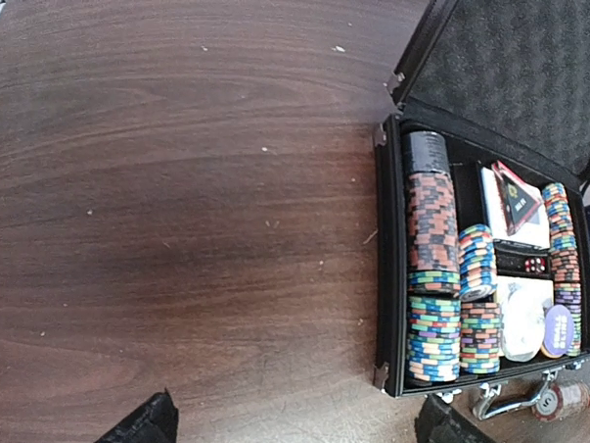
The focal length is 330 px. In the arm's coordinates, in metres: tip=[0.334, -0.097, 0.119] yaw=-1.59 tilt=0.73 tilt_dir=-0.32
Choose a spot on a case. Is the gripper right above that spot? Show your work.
Case: pixel (496, 75)
Where the gripper would land: (251, 373)
Gap right in the picture ≈ 0.173 m
Gap up in the picture ≈ 0.215 m
Picture right, in the arm's axes = (cos(yaw), sin(yaw)) = (cos(-1.59), sin(-1.59)) = (-0.019, -1.000)
Picture up, in the arm's axes = (-sin(yaw), cos(yaw)) = (1.000, -0.019)
Move = gap right × picture right + gap up × picture up = 0.173 × (-0.019, -1.000) + 0.215 × (1.000, -0.019) = (0.212, -0.177) m
Target = tip + move = (0.334, -0.097) + (0.212, -0.177) = (0.546, -0.274) m
Distance to move = √(0.212² + (-0.177)²) = 0.276 m
Lined up (within 0.02 m)? 0.276 ≥ 0.02, so no
